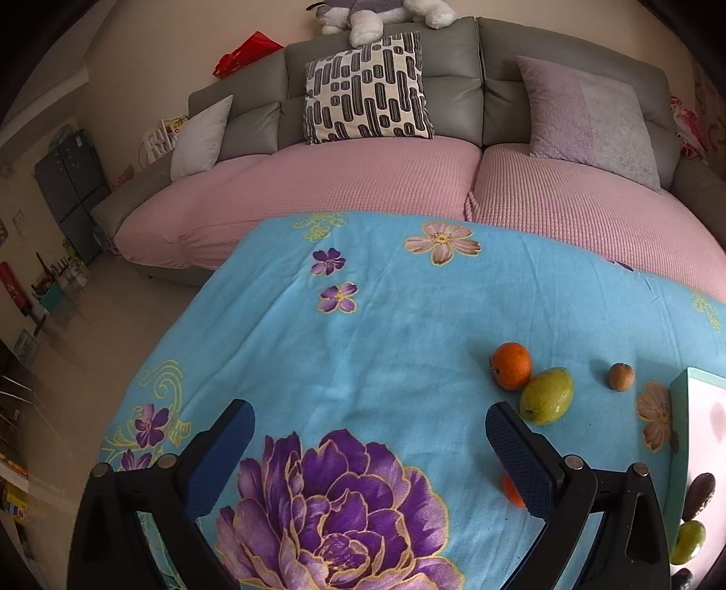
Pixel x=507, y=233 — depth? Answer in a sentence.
From the lens, pixel x=507, y=233 is about 11.8 inches away.
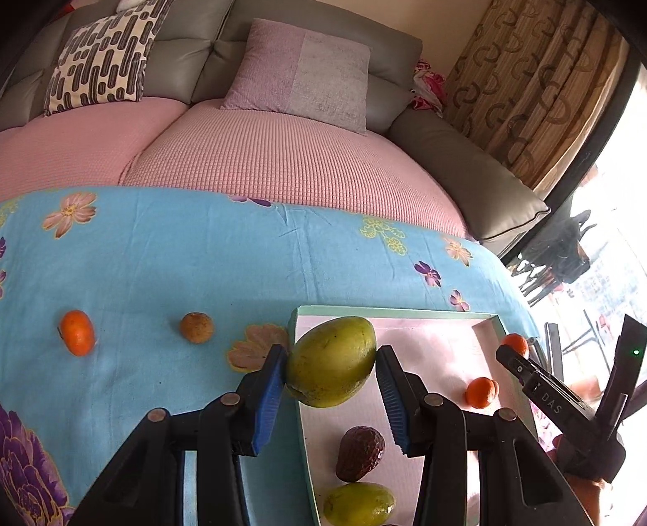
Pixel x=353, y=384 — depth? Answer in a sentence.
From the lens, pixel x=353, y=384 is about 3.9 inches away.
